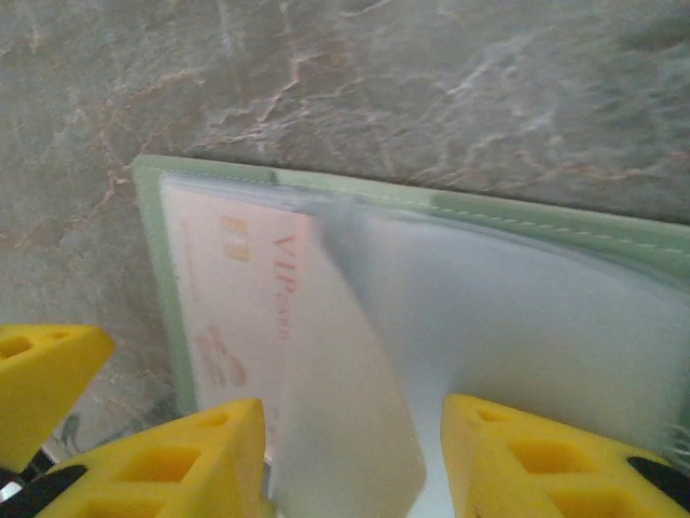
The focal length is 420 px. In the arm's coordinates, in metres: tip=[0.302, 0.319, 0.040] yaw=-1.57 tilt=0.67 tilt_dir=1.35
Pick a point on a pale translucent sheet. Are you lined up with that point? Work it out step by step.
Pale translucent sheet: pixel (356, 410)
Spot straight below the gripper: (379, 390)
Offset right in the picture ≈ -0.006 m
Offset up in the picture ≈ -0.009 m
Picture right, in the arm's axes = (cos(yaw), sin(yaw)) = (cos(-1.57), sin(-1.57)) = (0.001, -1.000)
Picture up, in the arm's axes = (-sin(yaw), cos(yaw)) = (1.000, 0.001)
Move = offset right * picture right + offset up * picture up = -0.006 * (0.001, -1.000) + (-0.009) * (1.000, 0.001) = (-0.009, 0.006) m
New position = tip + move = (0.302, 0.319) + (-0.009, 0.006) = (0.293, 0.325) m
Length of the move = sqrt((-0.009)^2 + 0.006^2) = 0.011 m
Lined up (within 0.02 m)? 0.011 < 0.02, so yes
